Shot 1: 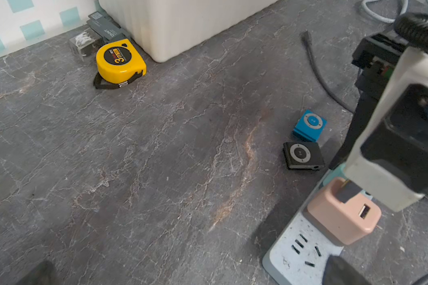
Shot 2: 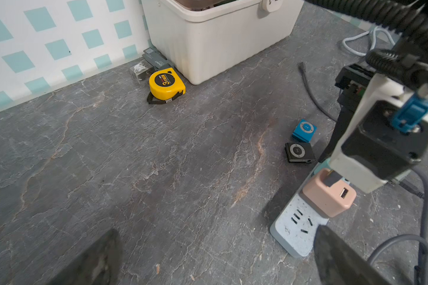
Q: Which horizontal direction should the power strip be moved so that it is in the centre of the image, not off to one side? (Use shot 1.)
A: left
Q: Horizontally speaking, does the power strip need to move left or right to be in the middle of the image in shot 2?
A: left
